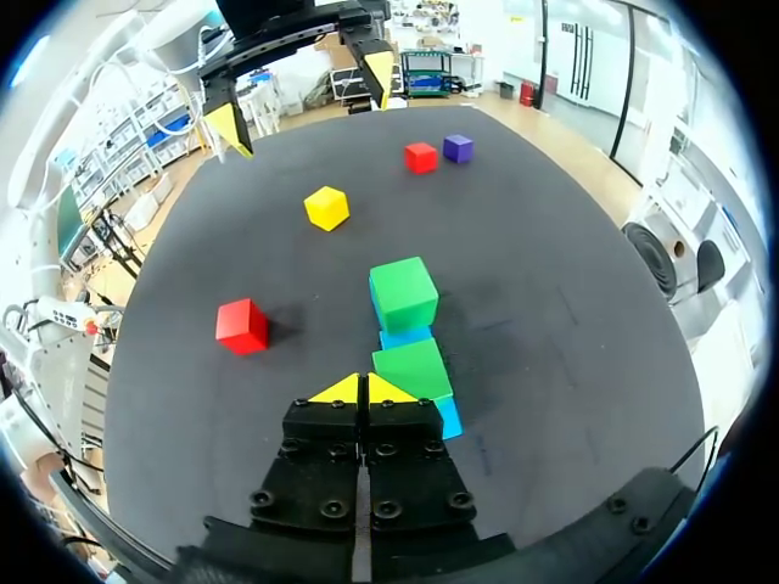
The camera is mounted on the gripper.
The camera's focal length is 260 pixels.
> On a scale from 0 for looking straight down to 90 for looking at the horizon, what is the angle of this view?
Around 34 degrees.
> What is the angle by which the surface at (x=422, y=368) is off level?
Around 2 degrees.
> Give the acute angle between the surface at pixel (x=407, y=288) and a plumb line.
Around 88 degrees.
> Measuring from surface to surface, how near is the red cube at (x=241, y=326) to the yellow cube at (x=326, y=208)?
Around 0.108 m.
